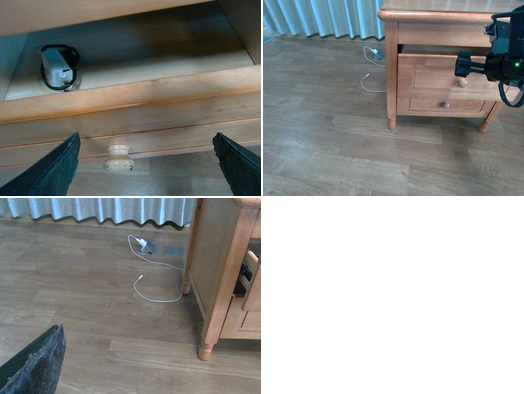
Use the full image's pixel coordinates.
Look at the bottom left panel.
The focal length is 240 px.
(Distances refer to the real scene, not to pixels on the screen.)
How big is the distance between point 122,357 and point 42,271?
2.101 feet

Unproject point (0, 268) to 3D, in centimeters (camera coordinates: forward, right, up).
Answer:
(118.0, -63.2, 13.6)

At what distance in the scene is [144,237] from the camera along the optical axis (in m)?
1.52

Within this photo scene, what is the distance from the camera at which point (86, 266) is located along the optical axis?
3.985 feet

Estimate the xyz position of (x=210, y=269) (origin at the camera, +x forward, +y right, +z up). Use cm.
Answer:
(66.8, 22.3, 7.5)

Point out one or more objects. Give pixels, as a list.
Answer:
- thin white cable [141,277]

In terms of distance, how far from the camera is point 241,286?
0.57m

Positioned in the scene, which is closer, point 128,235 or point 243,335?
point 243,335

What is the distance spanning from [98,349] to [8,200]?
1.34 metres

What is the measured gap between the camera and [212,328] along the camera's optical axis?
659 millimetres

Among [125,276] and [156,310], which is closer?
[156,310]

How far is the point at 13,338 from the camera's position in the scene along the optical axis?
2.703 feet

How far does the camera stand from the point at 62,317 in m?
0.92

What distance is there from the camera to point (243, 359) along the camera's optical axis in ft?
2.49

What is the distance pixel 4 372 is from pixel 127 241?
1.45 metres

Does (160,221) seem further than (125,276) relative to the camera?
Yes

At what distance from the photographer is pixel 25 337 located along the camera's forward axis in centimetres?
83.2

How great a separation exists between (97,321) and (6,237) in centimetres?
96.2
